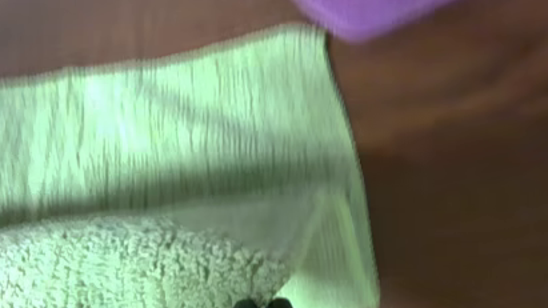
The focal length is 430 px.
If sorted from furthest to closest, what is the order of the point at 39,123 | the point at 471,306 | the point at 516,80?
the point at 39,123 > the point at 516,80 > the point at 471,306

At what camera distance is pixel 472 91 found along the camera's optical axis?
0.632 ft

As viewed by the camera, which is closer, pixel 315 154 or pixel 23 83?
pixel 315 154

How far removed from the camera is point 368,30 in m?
0.20

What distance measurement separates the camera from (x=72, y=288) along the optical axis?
0.17 meters

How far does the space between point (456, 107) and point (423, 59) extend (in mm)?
28

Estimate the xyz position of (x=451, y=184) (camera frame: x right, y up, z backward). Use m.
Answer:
(0.074, -0.013, -0.182)

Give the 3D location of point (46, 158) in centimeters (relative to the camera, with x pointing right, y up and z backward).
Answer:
(-12.5, -0.2, -23.2)

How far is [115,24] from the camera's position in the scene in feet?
0.83

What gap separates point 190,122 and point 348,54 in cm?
8.5

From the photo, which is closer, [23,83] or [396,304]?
[396,304]

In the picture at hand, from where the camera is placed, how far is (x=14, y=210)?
8.91 inches

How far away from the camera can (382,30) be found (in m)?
0.21

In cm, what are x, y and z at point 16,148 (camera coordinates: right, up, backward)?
(-14.6, 0.3, -23.9)

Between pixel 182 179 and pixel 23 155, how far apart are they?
9.9 centimetres

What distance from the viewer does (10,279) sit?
17.9 cm

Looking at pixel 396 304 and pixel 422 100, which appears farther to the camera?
pixel 422 100

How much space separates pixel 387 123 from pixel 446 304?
0.262ft

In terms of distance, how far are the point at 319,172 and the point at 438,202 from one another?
51 millimetres

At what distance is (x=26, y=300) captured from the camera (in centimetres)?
17.4

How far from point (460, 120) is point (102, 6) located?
21.1 cm

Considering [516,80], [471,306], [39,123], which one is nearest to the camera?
[471,306]

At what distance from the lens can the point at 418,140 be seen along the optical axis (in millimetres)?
191
